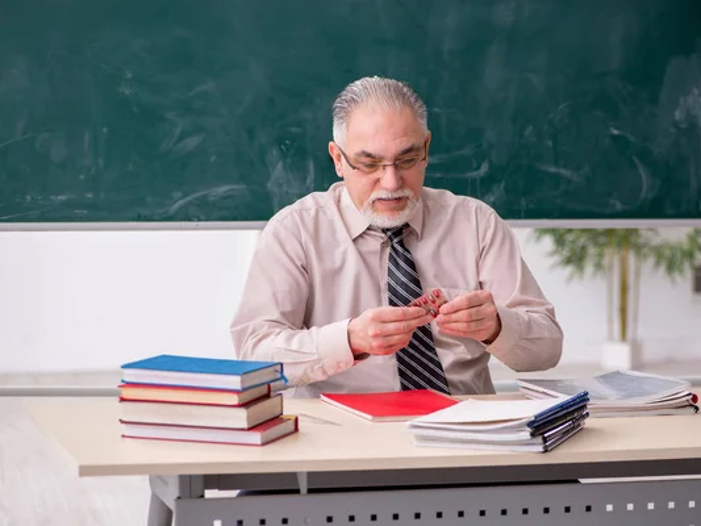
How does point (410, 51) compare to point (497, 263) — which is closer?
point (497, 263)

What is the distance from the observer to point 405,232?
8.55 feet

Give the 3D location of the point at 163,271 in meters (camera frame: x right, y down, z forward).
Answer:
(-0.83, 0.04, 4.72)

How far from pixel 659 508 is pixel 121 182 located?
268 centimetres

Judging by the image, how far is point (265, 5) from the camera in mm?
4079

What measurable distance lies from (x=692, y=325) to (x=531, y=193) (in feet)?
5.19

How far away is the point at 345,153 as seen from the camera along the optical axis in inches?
99.7

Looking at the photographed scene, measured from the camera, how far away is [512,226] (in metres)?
4.28

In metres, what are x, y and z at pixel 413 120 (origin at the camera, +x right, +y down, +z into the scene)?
(0.15, -0.34, 2.50)

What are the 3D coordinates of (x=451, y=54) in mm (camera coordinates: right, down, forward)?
(401, -825, 4210)

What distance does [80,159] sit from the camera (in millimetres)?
4006

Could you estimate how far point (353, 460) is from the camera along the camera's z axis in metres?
1.67

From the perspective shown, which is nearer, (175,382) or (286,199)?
(175,382)

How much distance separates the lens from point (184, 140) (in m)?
4.06

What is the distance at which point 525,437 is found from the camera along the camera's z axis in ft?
5.63

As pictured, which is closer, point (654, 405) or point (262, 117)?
point (654, 405)

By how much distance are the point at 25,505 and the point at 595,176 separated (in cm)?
251

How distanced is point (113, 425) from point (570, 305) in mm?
3487

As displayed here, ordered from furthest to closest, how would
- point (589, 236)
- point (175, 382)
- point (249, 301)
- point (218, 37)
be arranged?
point (589, 236), point (218, 37), point (249, 301), point (175, 382)

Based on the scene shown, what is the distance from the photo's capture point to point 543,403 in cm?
186

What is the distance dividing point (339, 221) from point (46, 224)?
70.2 inches

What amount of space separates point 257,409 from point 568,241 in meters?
3.42

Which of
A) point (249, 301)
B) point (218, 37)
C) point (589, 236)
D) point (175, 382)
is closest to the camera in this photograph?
point (175, 382)
